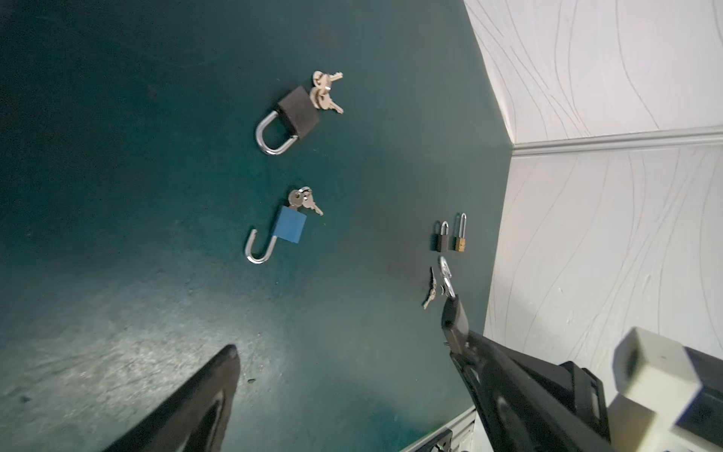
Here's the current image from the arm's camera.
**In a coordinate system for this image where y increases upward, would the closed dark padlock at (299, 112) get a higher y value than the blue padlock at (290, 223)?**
yes

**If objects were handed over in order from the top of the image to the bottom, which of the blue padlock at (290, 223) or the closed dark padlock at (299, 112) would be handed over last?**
the blue padlock

